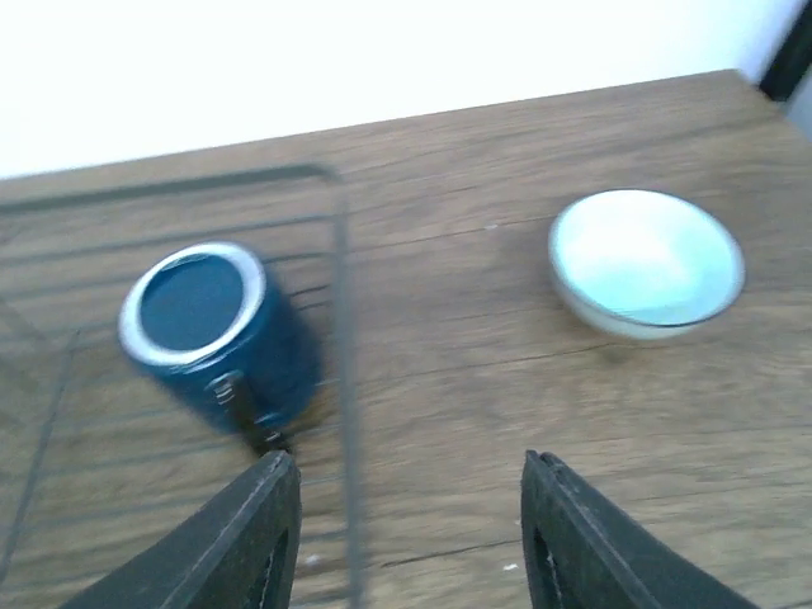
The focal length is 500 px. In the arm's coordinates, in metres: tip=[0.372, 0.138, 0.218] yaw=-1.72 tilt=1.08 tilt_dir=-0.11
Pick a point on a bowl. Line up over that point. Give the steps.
Bowl: pixel (647, 265)
Spot straight below the gripper: (442, 601)
Gap right in the image ~ 0.153 m
Gap up in the image ~ 0.201 m
Image right, in the arm's axes = (cos(yaw), sin(yaw)) = (cos(-1.72), sin(-1.72)) = (-0.149, -0.989)
Image up, in the arm's axes = (-sin(yaw), cos(yaw)) = (0.989, -0.149)
Move = gap right * image right + gap up * image up = 0.153 * (-0.149, -0.989) + 0.201 * (0.989, -0.149) = (0.176, -0.181) m
Goal = tip + move = (0.372, 0.138) + (0.176, -0.181) = (0.548, -0.043) m
Length of the move = sqrt(0.176**2 + (-0.181)**2) = 0.252 m
Lined up already (within 0.02 m)? 0.252 >= 0.02, so no
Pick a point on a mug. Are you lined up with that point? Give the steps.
Mug: pixel (209, 324)
Spot straight below the gripper: (442, 601)
Gap right in the image ~ -0.107 m
Gap up in the image ~ 0.107 m
Image right, in the arm's axes = (cos(yaw), sin(yaw)) = (cos(-1.72), sin(-1.72)) = (-0.149, -0.989)
Image up, in the arm's axes = (-sin(yaw), cos(yaw)) = (0.989, -0.149)
Move = gap right * image right + gap up * image up = -0.107 * (-0.149, -0.989) + 0.107 * (0.989, -0.149) = (0.122, 0.090) m
Goal = tip + move = (0.372, 0.138) + (0.122, 0.090) = (0.494, 0.228) m
Length of the move = sqrt(0.122**2 + 0.090**2) = 0.152 m
Lined up (within 0.02 m)? 0.152 >= 0.02, so no
